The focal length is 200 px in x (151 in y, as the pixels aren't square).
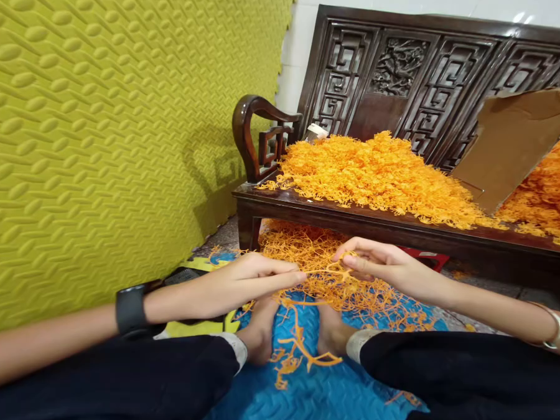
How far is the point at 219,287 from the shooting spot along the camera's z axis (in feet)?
0.52

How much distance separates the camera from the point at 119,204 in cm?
39.6

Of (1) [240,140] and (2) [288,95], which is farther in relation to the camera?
(2) [288,95]

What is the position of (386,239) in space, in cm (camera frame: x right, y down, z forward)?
(27.5, 9.9, 47.8)

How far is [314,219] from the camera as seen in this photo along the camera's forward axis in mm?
491

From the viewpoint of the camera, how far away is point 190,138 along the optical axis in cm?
51.3

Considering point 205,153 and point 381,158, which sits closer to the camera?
point 381,158

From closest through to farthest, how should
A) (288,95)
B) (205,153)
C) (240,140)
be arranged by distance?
(240,140) < (205,153) < (288,95)

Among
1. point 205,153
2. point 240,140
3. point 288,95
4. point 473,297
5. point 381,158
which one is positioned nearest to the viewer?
point 473,297

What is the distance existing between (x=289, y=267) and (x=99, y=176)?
371 mm

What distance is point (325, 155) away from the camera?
1.943ft

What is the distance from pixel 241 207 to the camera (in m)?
0.53

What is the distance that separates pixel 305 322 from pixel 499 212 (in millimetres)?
672

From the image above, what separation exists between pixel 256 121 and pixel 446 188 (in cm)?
73.2

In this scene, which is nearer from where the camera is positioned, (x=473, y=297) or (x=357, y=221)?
(x=473, y=297)

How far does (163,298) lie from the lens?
0.16 meters

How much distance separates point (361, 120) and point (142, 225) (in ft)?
2.72

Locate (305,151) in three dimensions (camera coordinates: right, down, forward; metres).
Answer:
(0.090, -0.267, 0.663)

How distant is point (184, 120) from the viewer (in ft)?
1.58

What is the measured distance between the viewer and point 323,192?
0.49 metres

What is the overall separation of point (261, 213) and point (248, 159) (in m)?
0.18

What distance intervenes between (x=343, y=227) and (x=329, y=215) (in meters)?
0.07

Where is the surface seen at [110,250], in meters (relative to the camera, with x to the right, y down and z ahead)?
(-0.310, 0.099, 0.407)
